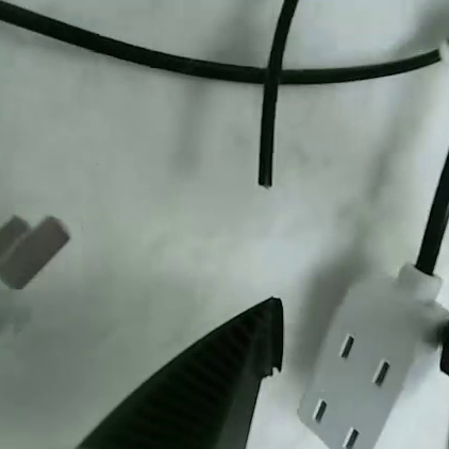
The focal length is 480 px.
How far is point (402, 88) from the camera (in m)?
0.15
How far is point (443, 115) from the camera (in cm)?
15.3
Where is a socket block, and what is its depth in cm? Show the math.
Position in the image: (359, 379)
Edges: (321, 438), (419, 270)
Apparent size = sqrt((419 - 321)**2 + (438 - 270)**2) = 194 px
Real size ~ 6.3 cm
Depth = focal length * real size / apparent size = 480 * 6.3 / 194 = 15.6 cm
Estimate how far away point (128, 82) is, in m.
0.15
